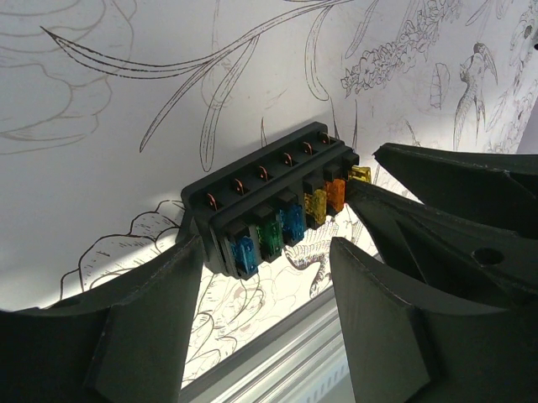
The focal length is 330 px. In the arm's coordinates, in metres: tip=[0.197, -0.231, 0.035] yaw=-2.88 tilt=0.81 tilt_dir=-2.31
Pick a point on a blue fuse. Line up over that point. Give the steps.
Blue fuse: pixel (244, 252)
Where the gripper would land: (254, 241)
Offset right in the image ≈ -0.009 m
Offset up in the image ≈ 0.000 m
Image right, in the arm's axes = (cos(yaw), sin(yaw)) = (cos(-2.88), sin(-2.88)) = (-0.966, -0.259)
Image up, in the arm's axes = (-sin(yaw), cos(yaw)) = (0.259, -0.966)
Move = offset right * image right + offset up * image up = -0.009 * (-0.966, -0.259) + 0.000 * (0.259, -0.966) = (0.009, 0.002) m
Goal = tip + move = (0.197, -0.231) + (0.009, 0.002) = (0.206, -0.229) m
Length of the move = sqrt(0.009^2 + 0.002^2) = 0.009 m
Lined up already (within 0.02 m)? 0.009 < 0.02, so yes
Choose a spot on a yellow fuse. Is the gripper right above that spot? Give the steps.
Yellow fuse: pixel (359, 172)
Where the gripper would land: (254, 241)
Offset right in the image ≈ 0.069 m
Offset up in the image ≈ 0.017 m
Image right, in the arm's axes = (cos(yaw), sin(yaw)) = (cos(-2.88), sin(-2.88)) = (-0.966, -0.259)
Image up, in the arm's axes = (-sin(yaw), cos(yaw)) = (0.259, -0.966)
Move = offset right * image right + offset up * image up = 0.069 * (-0.966, -0.259) + 0.017 * (0.259, -0.966) = (-0.062, -0.034) m
Goal = tip + move = (0.197, -0.231) + (-0.062, -0.034) = (0.135, -0.265) m
Length of the move = sqrt((-0.062)^2 + (-0.034)^2) = 0.071 m
Lined up (within 0.02 m)? 0.071 >= 0.02, so no
